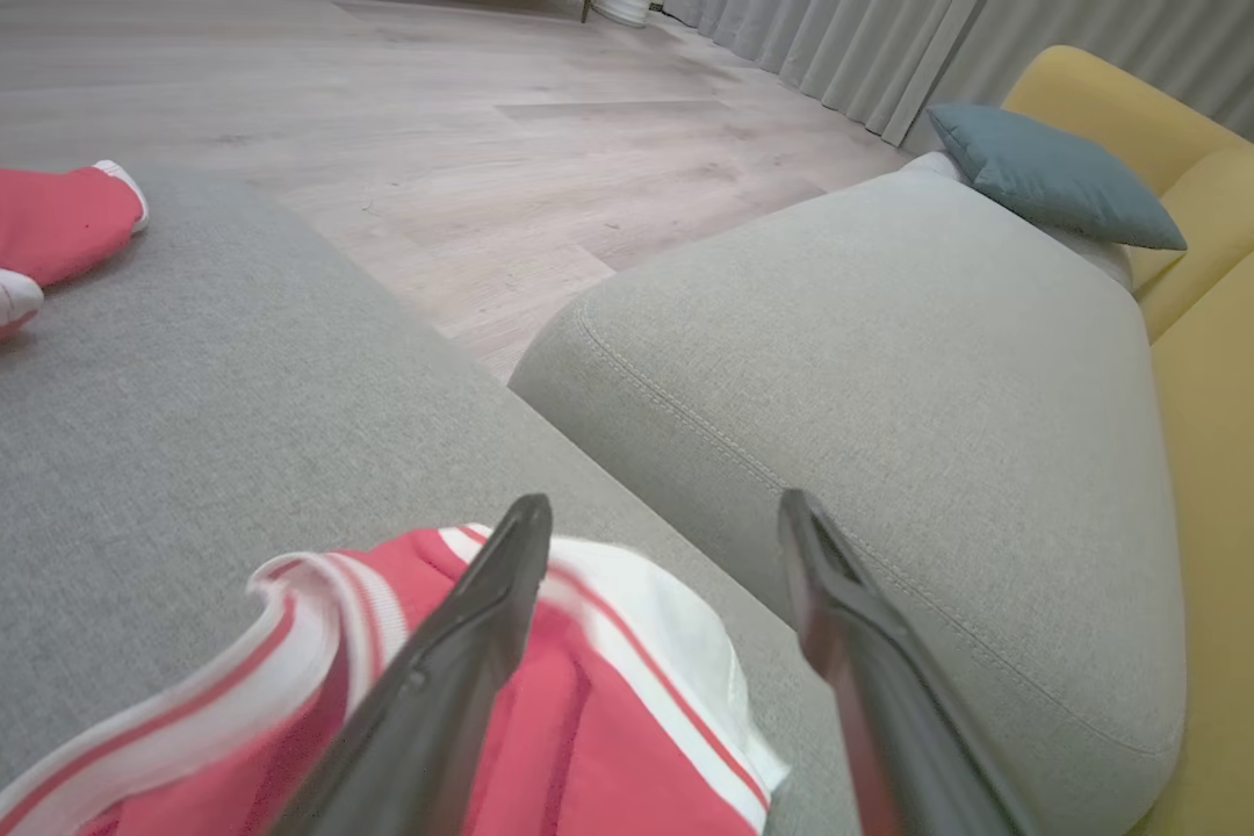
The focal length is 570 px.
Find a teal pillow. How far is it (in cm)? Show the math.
Pixel: (1033, 166)
Endpoints: (938, 135), (1174, 223)
Apparent size = sqrt((1174 - 938)^2 + (223 - 135)^2) = 252 px
True size ≈ 52.0 cm
Distance = focal length * true size / apparent size = 570 * 52.0 / 252 = 117.6 cm
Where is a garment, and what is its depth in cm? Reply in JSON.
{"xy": [626, 750], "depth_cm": 16.7}
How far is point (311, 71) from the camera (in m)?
1.32
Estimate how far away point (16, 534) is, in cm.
17.4
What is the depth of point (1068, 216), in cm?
114.1
